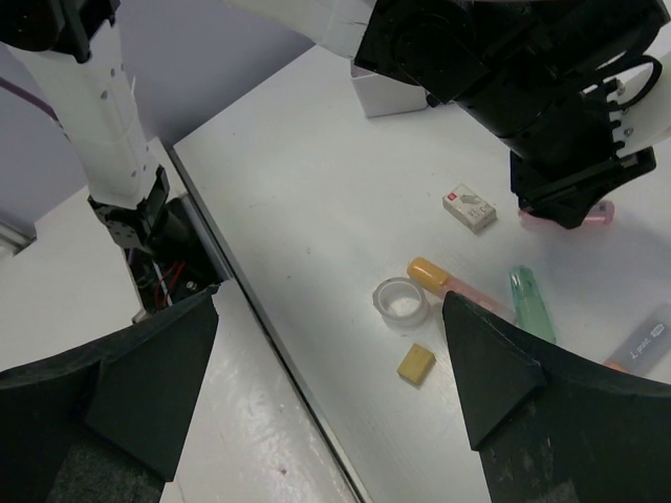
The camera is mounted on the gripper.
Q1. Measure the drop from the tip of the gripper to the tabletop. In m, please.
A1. 0.263 m

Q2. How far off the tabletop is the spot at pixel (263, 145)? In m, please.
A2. 0.000 m

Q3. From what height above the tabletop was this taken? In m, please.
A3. 0.389 m

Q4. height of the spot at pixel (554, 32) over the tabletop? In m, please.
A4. 0.232 m

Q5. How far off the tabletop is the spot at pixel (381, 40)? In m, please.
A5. 0.257 m

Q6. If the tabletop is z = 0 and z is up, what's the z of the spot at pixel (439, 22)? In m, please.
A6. 0.261 m

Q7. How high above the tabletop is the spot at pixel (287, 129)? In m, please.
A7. 0.000 m

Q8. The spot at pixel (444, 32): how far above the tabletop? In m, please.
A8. 0.256 m

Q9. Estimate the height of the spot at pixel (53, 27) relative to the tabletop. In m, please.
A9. 0.319 m

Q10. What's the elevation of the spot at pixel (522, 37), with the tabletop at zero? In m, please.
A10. 0.236 m

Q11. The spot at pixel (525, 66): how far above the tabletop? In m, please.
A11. 0.214 m

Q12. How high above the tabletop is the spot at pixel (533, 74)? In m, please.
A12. 0.208 m

